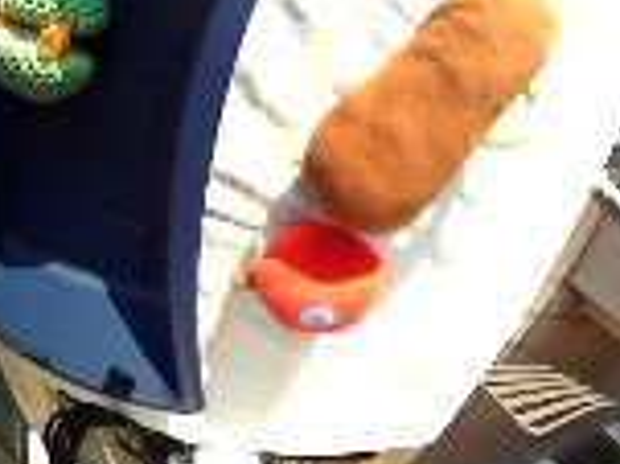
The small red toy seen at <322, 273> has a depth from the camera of 20.8 centimeters.
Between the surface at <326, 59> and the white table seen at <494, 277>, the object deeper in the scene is the white table seen at <494, 277>.
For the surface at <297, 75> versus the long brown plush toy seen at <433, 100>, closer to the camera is the long brown plush toy seen at <433, 100>.
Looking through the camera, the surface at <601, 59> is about 18.5 centimeters away.
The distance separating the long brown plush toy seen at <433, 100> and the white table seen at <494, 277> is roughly 24.3 centimeters.
